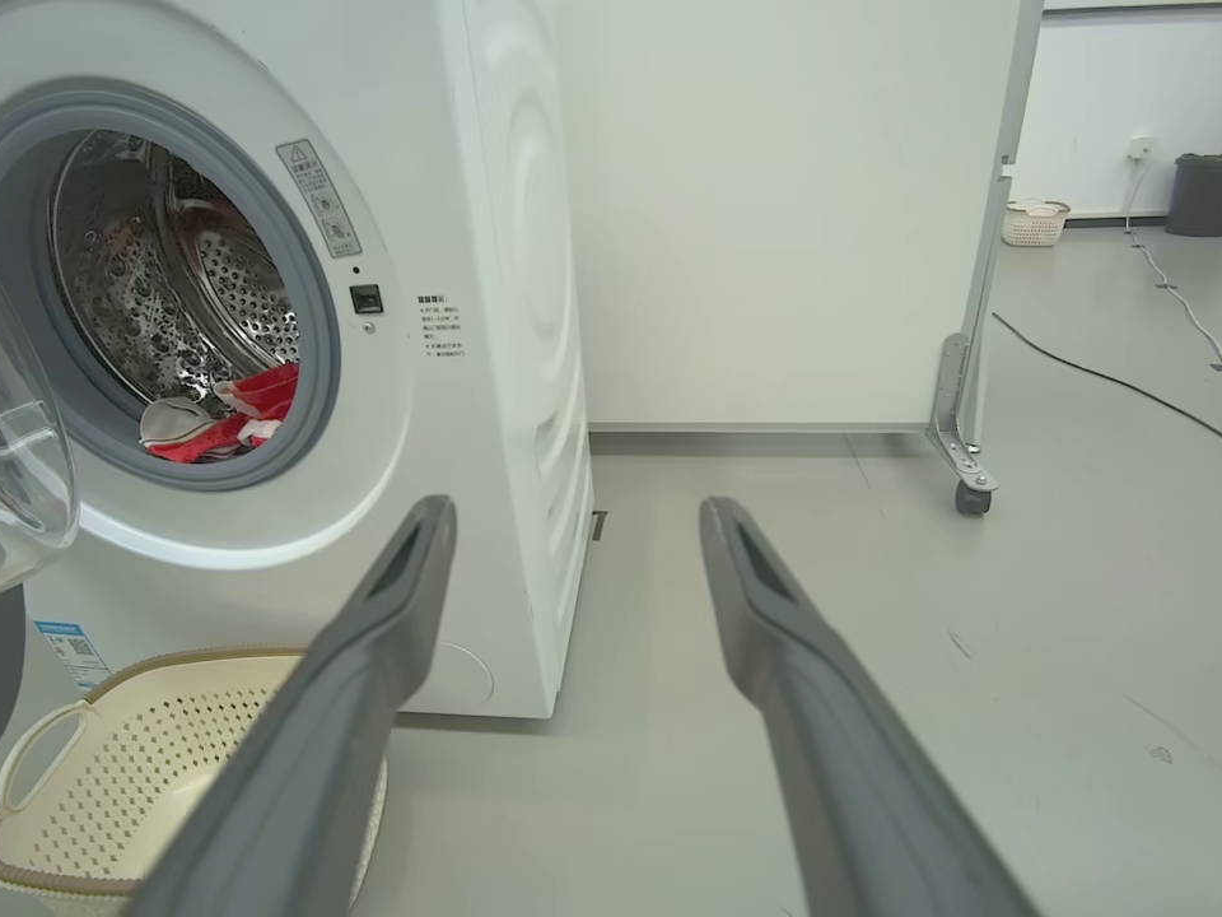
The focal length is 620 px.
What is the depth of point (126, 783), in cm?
58.3
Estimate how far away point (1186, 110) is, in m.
2.228
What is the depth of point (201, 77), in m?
0.380
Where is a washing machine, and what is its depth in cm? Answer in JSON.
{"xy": [243, 180], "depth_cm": 41.3}
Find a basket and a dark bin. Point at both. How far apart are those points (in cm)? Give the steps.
Basket: at (69, 842), depth ≈ 51.2 cm
Dark bin: at (1211, 176), depth ≈ 207.6 cm
Offset in the image plane ≈ 311.8 cm
Depth offset = 207.6 − 51.2 = 156.4 cm
Straight-line distance = √(offset in the image plane² + depth offset²) = √(311.8² + 156.4²) = 348.8 cm
